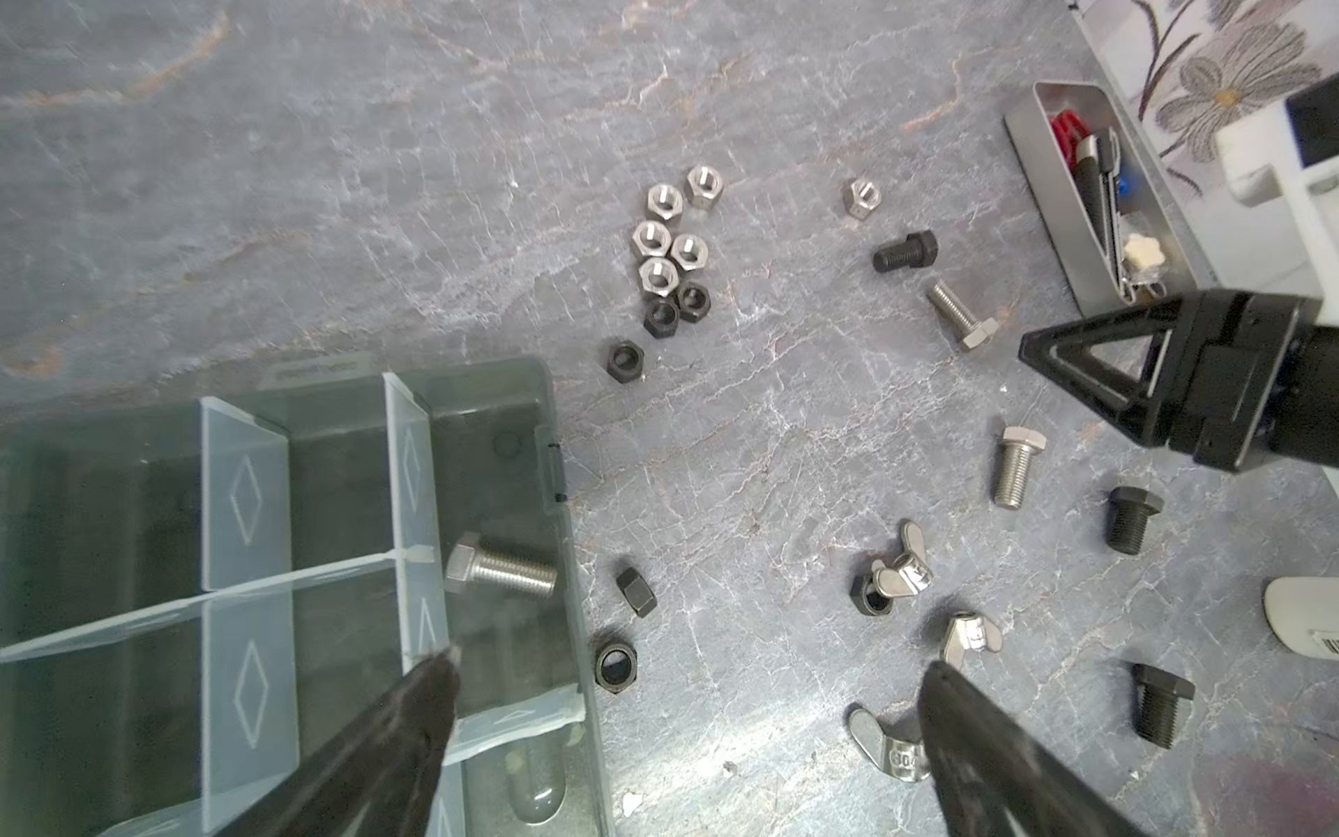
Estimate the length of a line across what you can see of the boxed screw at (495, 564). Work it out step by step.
Actual size ~ 4.9 cm
Endpoints: (448, 562), (555, 568)
Apparent size = sqrt((555 - 448)**2 + (568 - 562)**2) = 107 px
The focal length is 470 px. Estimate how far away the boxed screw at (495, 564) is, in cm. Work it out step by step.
Depth = focal length * actual size / apparent size = 470 * 4.9 / 107 = 21.5 cm
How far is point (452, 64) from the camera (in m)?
0.317
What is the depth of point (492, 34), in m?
0.330
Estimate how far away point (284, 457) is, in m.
0.230
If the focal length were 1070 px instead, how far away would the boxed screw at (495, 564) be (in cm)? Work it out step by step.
Depth = focal length * actual size / apparent size = 1070 * 4.9 / 107 = 49.0 cm
